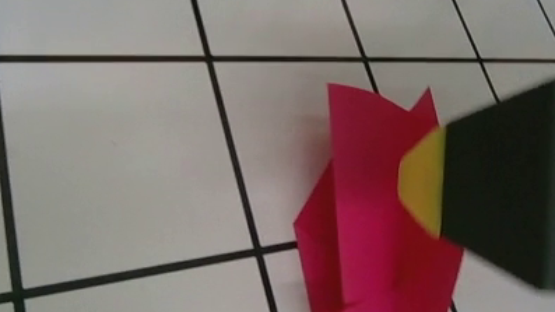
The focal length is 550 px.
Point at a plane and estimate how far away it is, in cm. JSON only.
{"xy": [375, 255], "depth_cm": 24.9}
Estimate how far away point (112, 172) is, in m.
0.23
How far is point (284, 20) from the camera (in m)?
0.31
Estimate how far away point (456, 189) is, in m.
0.17
